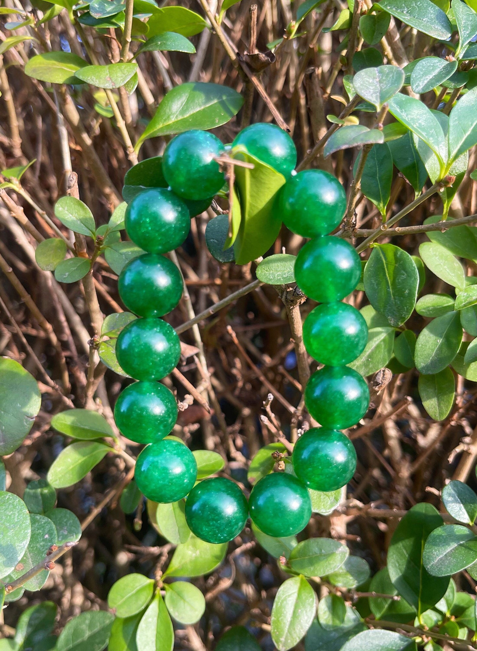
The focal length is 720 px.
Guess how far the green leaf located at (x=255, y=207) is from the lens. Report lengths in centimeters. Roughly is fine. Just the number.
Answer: 13
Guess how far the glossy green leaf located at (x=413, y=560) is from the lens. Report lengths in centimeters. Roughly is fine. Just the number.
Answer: 18
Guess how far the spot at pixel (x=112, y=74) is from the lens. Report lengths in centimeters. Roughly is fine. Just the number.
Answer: 16
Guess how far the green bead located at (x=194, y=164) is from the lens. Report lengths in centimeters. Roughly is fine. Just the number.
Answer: 13
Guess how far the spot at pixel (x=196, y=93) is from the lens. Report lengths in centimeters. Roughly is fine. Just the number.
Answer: 16
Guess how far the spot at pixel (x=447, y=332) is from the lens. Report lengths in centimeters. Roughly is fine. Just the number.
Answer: 17
